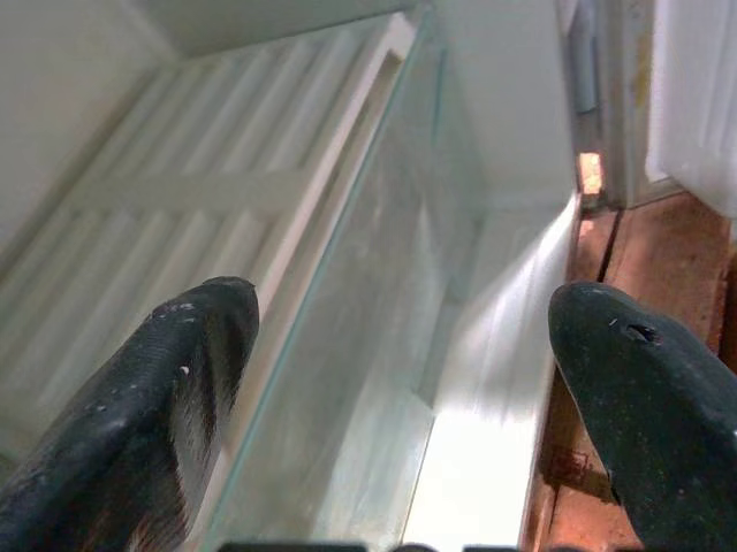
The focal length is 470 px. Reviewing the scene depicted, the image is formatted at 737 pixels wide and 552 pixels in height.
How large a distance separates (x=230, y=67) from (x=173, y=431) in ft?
0.981

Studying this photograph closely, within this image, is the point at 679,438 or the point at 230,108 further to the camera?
the point at 230,108

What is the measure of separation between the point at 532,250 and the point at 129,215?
1.083 feet

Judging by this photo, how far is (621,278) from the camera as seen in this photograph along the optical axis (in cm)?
44.0

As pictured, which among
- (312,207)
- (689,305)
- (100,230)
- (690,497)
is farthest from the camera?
(689,305)

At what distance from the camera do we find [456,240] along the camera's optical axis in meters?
0.408

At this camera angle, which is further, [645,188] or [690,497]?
[645,188]

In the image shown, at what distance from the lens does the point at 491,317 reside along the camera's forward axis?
406 millimetres

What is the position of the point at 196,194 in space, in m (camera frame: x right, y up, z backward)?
(-0.090, 0.043, -0.241)

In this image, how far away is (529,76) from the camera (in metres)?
0.346

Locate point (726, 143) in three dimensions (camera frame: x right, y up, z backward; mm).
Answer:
(227, 86, -292)

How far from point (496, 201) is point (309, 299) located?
298 millimetres

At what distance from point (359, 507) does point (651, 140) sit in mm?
356

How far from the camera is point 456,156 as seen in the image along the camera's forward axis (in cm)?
38.3

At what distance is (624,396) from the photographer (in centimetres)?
7.4

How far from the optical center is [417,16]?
286 mm

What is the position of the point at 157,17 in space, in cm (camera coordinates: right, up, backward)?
(-18.1, 22.3, -39.5)

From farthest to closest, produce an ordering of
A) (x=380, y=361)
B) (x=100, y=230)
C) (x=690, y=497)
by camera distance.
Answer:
(x=380, y=361)
(x=100, y=230)
(x=690, y=497)

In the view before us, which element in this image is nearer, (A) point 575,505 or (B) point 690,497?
(B) point 690,497

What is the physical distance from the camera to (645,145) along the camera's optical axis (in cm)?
37.7

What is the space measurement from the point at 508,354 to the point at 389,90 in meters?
0.232

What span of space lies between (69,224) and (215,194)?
11.6 cm

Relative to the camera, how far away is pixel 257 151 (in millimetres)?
239
